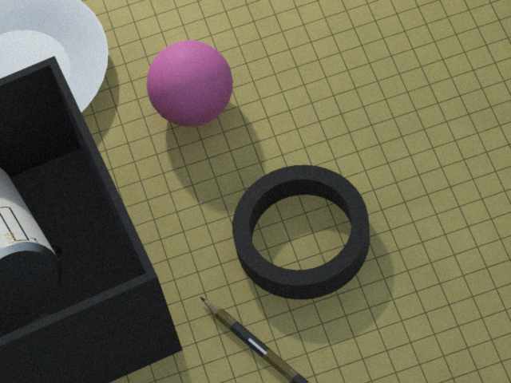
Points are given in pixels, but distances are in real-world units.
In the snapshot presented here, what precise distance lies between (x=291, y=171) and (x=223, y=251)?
0.08 meters

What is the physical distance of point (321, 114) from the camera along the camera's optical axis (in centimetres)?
130.5

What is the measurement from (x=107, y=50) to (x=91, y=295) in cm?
20.8

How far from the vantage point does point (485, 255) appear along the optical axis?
4.036 ft

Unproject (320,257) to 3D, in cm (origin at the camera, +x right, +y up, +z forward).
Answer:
(4.8, -4.9, 124.3)

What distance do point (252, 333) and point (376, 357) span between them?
0.09m

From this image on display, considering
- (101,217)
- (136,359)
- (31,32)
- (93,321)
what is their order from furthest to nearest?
(31,32) → (101,217) → (136,359) → (93,321)

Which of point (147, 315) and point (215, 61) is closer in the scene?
point (147, 315)

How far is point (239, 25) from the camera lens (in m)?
1.35

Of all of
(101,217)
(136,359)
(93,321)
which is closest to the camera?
(93,321)

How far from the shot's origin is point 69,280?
1.25m

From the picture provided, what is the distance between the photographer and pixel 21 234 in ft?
3.83

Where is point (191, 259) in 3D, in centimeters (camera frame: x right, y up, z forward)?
(-4.8, -5.1, 125.3)

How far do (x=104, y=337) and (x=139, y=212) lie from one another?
153 millimetres

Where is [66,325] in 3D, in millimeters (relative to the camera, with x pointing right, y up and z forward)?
(-126, -90, 1116)

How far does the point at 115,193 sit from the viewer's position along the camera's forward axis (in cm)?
114.9

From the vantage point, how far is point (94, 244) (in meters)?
1.26

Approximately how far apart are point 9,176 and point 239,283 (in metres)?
0.21

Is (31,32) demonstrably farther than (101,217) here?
Yes

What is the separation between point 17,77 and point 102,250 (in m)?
0.15

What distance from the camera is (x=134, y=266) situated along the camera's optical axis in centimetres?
125.2

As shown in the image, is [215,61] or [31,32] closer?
[215,61]

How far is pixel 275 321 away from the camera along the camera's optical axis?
1221 mm
